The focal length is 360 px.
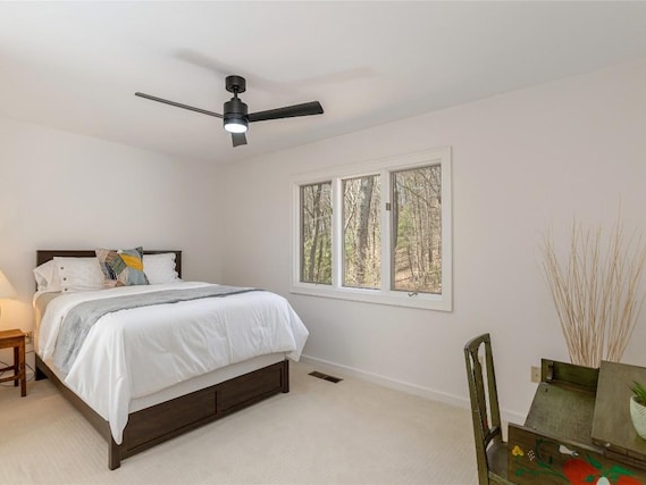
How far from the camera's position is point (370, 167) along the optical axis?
132 inches

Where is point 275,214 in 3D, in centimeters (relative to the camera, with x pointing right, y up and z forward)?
(-57, 34, 419)

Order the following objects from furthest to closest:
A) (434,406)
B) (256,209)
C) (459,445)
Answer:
(256,209), (434,406), (459,445)

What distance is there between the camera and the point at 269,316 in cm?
287

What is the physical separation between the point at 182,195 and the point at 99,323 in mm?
2643

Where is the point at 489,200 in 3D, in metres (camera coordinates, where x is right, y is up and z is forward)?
(1.26, 0.32, 2.71)

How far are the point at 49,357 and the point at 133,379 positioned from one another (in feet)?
3.66

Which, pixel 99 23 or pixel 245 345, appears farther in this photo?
pixel 245 345

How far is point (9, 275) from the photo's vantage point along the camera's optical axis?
317 cm

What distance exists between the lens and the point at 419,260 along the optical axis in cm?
318

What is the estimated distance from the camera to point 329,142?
145 inches

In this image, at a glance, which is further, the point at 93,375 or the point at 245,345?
the point at 245,345

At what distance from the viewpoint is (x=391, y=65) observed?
2240 mm

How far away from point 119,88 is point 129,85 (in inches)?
4.2

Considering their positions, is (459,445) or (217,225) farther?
(217,225)

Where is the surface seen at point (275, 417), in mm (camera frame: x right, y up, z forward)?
(-356, -1298, 2635)

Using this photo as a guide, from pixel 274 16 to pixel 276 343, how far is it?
87.9 inches

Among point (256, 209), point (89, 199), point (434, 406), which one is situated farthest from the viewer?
point (256, 209)

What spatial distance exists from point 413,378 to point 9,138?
419 centimetres

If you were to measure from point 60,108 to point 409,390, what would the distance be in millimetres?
3764

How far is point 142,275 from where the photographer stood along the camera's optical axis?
3575mm

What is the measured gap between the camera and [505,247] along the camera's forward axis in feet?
8.64

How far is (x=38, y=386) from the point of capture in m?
3.12
